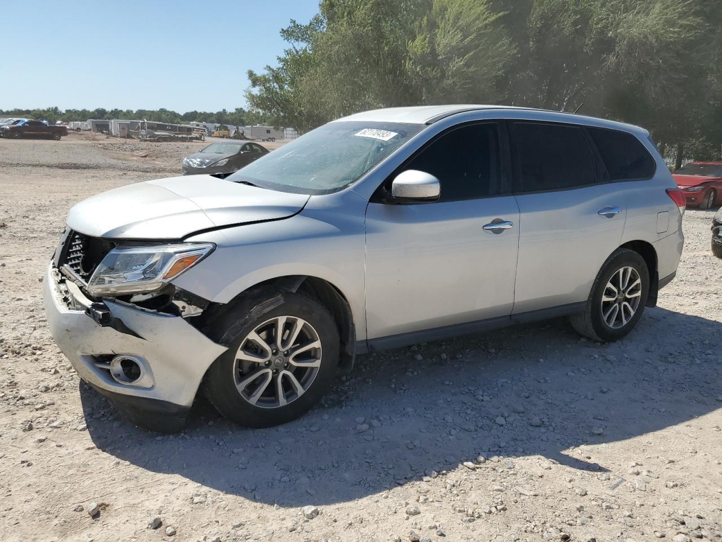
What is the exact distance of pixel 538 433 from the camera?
3684 millimetres

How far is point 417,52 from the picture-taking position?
76.4 ft

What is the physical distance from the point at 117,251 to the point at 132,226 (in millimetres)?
162

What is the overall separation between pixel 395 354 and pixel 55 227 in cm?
733

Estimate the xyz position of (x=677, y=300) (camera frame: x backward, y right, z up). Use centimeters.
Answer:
(-671, 355, -33)

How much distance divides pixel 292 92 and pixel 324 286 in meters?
33.0

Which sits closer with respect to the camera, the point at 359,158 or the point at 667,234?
the point at 359,158

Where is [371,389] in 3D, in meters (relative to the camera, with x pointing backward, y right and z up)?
(-4.16, 0.08, -0.82)

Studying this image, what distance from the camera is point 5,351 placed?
4418mm

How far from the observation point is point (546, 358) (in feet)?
16.0

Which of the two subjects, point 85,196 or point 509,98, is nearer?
point 85,196

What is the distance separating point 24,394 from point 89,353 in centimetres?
101

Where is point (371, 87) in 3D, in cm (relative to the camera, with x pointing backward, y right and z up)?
(-2567, 47, 787)

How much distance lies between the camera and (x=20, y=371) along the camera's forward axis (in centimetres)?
412

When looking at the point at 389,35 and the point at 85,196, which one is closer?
the point at 85,196

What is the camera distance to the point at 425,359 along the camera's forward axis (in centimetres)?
470

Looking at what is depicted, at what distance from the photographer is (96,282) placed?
3.18 m

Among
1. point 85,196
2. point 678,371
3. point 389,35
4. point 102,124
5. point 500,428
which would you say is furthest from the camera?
point 102,124

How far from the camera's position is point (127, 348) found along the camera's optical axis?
3.10 meters

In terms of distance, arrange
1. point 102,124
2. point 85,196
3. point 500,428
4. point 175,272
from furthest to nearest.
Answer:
1. point 102,124
2. point 85,196
3. point 500,428
4. point 175,272

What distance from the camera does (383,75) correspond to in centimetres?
2503

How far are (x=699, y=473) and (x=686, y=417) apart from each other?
0.77m

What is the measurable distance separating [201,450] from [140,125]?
6480 cm
